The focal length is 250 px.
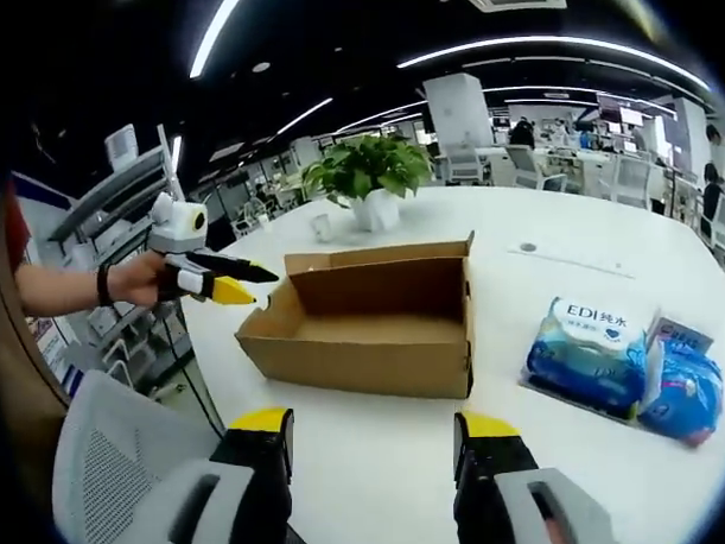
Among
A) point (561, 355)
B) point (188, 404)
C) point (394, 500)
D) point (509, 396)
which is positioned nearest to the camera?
point (394, 500)

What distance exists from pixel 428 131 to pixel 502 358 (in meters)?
5.865

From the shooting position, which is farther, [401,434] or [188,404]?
[188,404]

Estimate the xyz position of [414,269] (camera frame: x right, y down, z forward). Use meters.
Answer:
(0.071, -0.004, 0.338)

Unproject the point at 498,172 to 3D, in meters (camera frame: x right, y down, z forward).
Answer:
(1.662, -1.277, 2.621)

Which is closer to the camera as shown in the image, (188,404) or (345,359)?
(345,359)

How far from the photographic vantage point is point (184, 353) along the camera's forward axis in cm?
173.6

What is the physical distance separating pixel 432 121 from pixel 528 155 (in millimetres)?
3564

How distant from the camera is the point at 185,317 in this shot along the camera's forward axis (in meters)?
0.658

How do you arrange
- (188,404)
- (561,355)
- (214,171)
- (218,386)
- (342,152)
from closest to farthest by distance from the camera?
(561,355) → (218,386) → (342,152) → (188,404) → (214,171)

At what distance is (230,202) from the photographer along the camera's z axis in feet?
16.882

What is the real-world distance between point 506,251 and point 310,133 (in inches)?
237.86

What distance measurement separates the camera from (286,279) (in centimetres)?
41.1

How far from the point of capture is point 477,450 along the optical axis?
0.214ft

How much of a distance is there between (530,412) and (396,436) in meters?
0.139

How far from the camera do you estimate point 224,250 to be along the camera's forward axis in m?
1.412

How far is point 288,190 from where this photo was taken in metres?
5.078

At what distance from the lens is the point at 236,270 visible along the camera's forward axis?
1.058 feet

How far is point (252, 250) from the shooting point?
1.097 m

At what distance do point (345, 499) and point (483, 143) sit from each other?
5.612 meters

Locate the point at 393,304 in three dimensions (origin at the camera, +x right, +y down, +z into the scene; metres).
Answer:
(0.047, 0.050, 0.379)

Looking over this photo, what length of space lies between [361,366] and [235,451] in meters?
0.185

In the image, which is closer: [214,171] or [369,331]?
[369,331]
